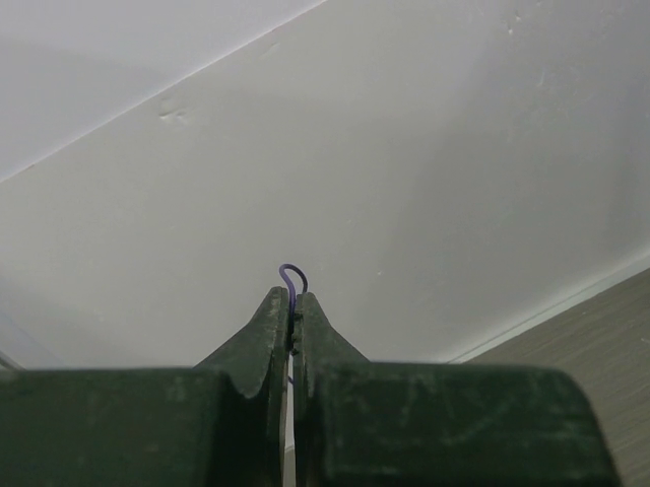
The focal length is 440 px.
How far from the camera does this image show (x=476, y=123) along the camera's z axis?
1.849 ft

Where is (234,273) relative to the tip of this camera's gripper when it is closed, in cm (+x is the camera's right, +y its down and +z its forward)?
(-10.8, 2.1, 42.3)

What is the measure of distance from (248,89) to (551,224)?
0.489 meters

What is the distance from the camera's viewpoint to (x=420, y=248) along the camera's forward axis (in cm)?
63.4

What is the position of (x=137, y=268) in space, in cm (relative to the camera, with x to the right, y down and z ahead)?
(-23.2, 3.1, 52.9)

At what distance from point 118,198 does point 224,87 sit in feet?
0.564

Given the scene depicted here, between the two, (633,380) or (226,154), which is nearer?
(226,154)

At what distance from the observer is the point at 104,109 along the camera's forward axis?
432 mm

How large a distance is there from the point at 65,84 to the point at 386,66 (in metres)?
0.335

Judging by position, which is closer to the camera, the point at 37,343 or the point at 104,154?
the point at 104,154

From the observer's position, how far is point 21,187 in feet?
1.456

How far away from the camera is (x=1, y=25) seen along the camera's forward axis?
37.3 centimetres

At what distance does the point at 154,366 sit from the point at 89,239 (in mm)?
216

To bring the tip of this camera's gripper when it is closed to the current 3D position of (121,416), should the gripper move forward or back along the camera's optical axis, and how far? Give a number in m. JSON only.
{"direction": "back", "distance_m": 0.117}

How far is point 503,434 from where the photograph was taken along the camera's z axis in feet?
0.106

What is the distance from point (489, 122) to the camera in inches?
22.34

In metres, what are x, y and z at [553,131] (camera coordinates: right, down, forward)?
(0.301, -0.149, 0.600)

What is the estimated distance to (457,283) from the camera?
0.683 metres

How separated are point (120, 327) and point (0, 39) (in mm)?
351

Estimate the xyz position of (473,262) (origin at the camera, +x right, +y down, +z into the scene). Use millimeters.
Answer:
(221, 28, 672)

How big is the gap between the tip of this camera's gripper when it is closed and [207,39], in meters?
0.374

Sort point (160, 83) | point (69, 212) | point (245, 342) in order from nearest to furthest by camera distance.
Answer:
point (245, 342) < point (160, 83) < point (69, 212)

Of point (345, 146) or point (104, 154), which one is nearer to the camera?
point (104, 154)

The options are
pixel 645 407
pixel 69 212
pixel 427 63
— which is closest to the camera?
pixel 69 212

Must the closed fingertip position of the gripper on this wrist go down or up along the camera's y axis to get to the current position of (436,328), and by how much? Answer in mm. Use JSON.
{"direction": "down", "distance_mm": 117}

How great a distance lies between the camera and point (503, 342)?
74.1 cm

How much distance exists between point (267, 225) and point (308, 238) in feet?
0.193
